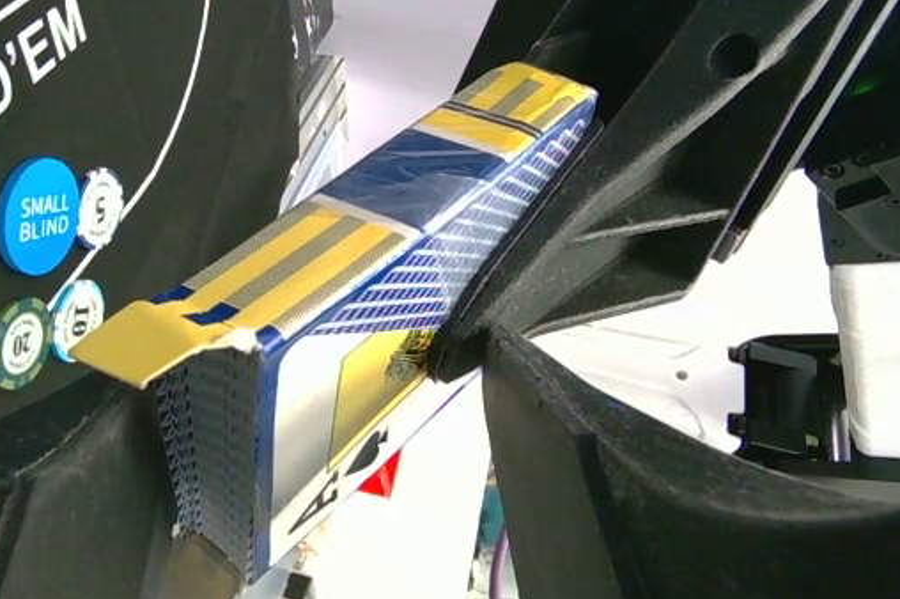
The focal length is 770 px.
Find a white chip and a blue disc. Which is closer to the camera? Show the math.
White chip: pixel (100, 185), depth ≈ 36.8 cm
Blue disc: pixel (36, 215), depth ≈ 32.1 cm
Compare the depths: 32.1 < 36.8
Closer to the camera: blue disc
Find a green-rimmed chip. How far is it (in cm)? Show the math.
Position in the image: (22, 326)
Opposite edges: (18, 300), (18, 387)
Apparent size = 387 - 300 = 87 px
Actual size ≈ 3.8 cm
Depth = focal length * actual size / apparent size = 770 * 3.8 / 87 = 33.6 cm
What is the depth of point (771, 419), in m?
0.436
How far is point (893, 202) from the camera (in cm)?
24.1
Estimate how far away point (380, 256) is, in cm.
10.6
